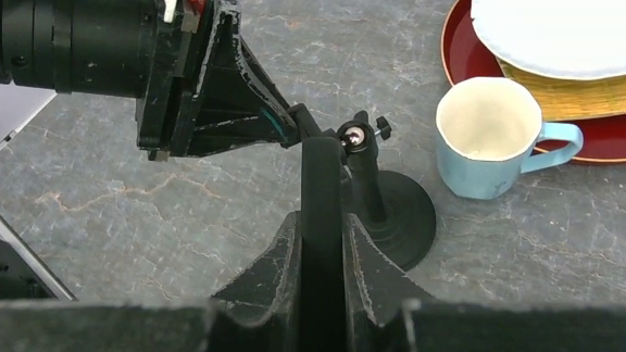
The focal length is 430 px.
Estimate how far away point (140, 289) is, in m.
0.459
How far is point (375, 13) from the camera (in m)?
0.579
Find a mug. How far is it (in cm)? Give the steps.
Position in the image: (490, 125)
Edge pixels: (473, 78), (521, 173)
Size in pixels = √((521 - 473)² + (173 - 78)²) = 106 px
Physical size ≈ 9.1 cm
Depth = focal length × physical size / size in pixels = 430 × 9.1 / 106 = 36.9 cm
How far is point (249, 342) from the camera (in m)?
0.044
